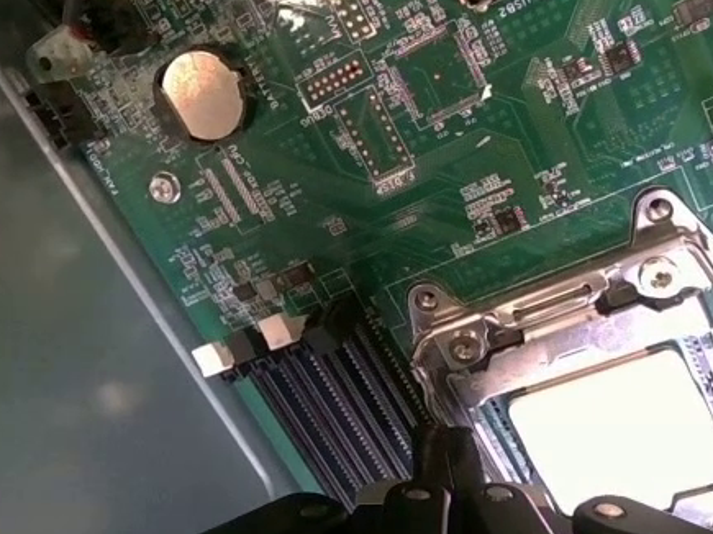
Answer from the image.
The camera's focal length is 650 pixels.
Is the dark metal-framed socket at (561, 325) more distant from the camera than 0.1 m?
yes
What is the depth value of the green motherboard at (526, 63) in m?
0.129
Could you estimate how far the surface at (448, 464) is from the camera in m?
0.124
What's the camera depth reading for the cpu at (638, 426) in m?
0.147
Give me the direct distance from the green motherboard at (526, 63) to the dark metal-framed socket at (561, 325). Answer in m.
0.058
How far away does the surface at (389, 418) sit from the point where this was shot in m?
0.170
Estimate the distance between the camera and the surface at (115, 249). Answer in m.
0.167
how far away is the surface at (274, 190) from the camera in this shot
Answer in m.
0.156
